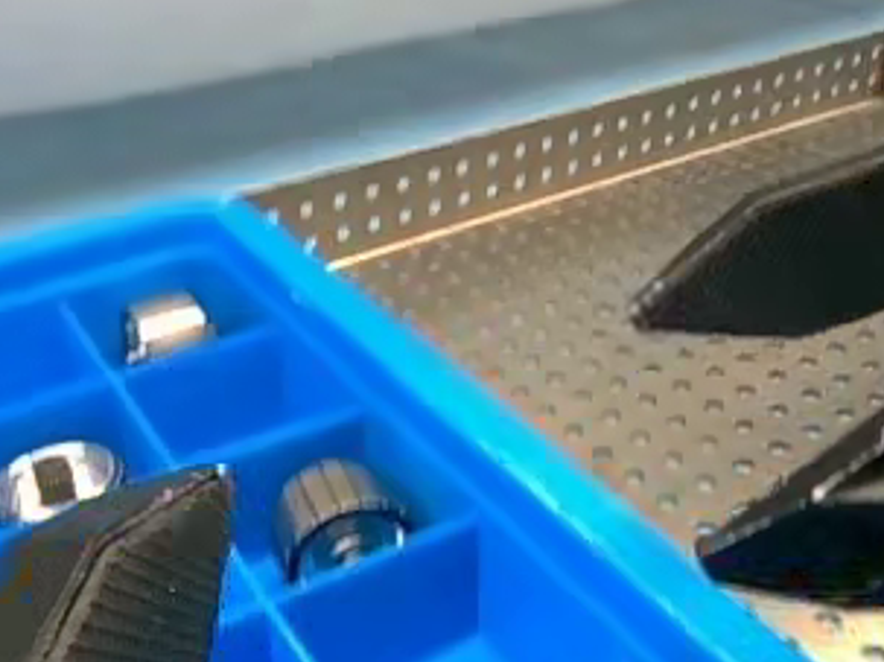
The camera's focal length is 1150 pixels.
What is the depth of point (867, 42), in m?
0.606
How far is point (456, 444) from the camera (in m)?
0.260
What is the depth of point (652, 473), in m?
0.348
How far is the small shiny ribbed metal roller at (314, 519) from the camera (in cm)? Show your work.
Physical size ≈ 2.8 cm
Edge pixels: (274, 533), (390, 494)
Apparent size = sqrt((390 - 274)^2 + (533 - 494)^2) = 122 px
Distance from the camera = focal length * physical size / apparent size = 1150 * 2.8 / 122 = 26.4 cm
